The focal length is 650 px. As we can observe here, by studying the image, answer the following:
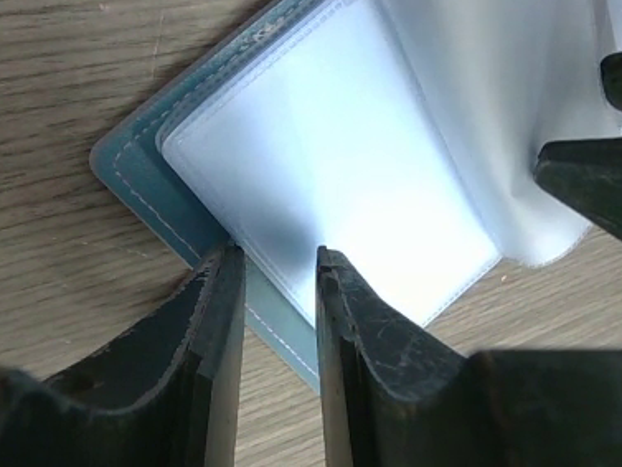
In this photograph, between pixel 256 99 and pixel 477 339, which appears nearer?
pixel 256 99

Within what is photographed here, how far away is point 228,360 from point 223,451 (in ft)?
0.05

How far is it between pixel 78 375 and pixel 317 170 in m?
0.08

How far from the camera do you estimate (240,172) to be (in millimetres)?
135

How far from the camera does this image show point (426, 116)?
15.4 cm

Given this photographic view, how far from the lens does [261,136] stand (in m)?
0.13

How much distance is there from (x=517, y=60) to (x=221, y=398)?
10.1 centimetres

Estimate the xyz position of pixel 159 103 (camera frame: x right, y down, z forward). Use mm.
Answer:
(-31, -26, 128)

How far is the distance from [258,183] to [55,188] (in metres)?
0.04

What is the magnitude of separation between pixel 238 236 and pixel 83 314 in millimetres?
39

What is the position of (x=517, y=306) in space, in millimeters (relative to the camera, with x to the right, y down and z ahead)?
(69, 24, 221)

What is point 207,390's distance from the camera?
0.09m

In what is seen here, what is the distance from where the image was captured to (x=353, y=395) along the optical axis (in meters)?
0.07

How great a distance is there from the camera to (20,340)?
0.14 m

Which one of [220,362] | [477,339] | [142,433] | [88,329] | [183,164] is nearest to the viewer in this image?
[142,433]

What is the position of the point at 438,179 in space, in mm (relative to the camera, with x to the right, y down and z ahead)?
(32, -14, 165)

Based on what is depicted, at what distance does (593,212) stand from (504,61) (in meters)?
0.04

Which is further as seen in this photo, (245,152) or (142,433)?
(245,152)

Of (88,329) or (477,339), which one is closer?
(88,329)

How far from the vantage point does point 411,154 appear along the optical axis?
6.18 inches

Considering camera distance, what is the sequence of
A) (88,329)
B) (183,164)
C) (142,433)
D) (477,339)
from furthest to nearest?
(477,339), (88,329), (183,164), (142,433)

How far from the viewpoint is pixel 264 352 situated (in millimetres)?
177

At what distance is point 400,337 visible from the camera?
0.09 m
